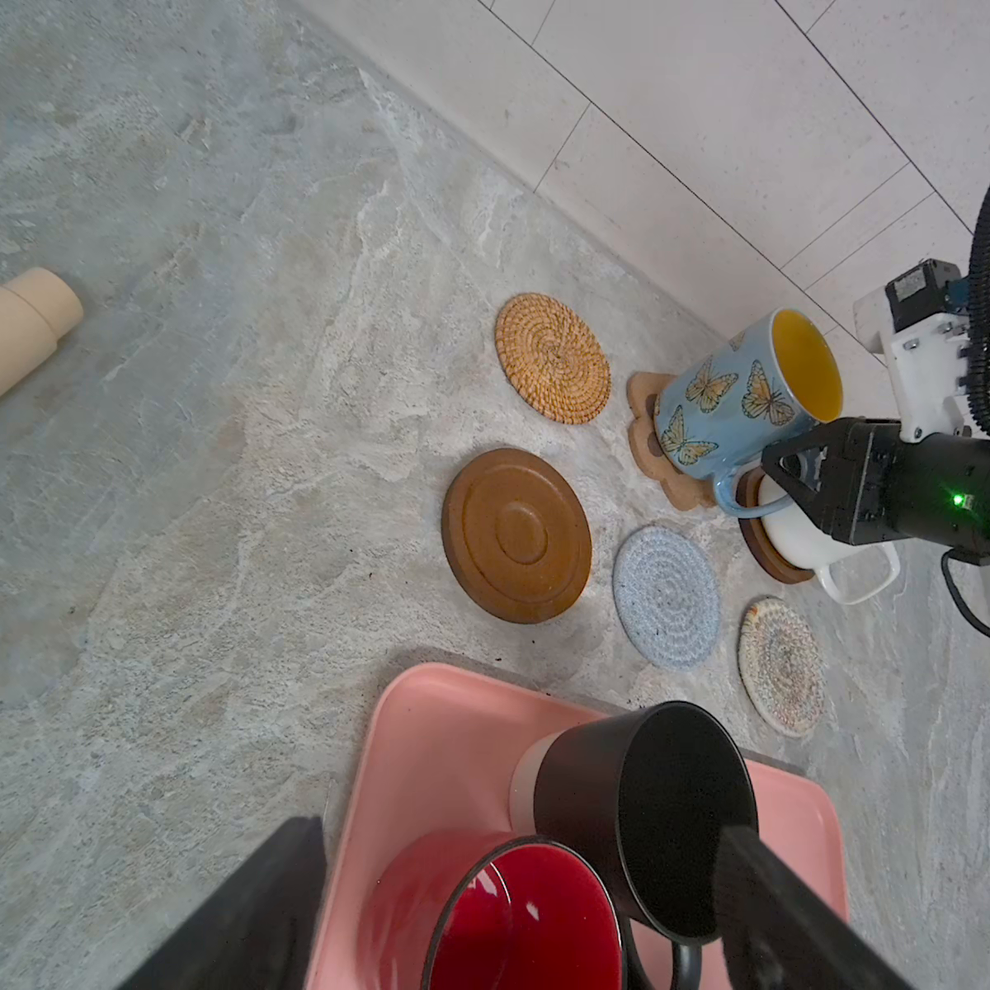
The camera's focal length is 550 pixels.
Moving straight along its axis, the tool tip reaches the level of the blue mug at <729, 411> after 0.335 m.
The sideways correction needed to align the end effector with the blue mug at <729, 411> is 0.157 m to the right.
